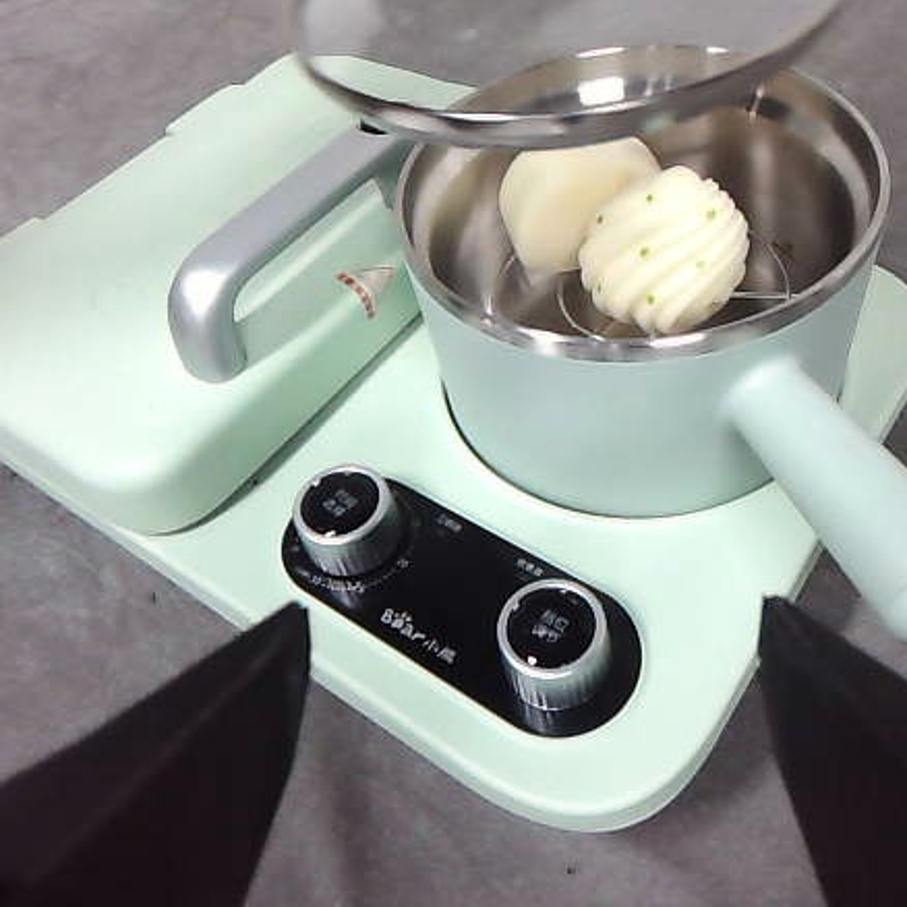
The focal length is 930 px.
hand lateral shift for the small steamer at (x=651, y=390): right by 34 millimeters
wrist-cam gripper alignment to the smooth block at (x=562, y=199): right by 11 millimeters, then up by 21 millimeters
jaw tips to the small steamer at (x=651, y=390) forward along the approach axis: 148 millimeters
the smooth block at (x=562, y=199) ahead of fingertips along the gripper's axis: 228 millimeters
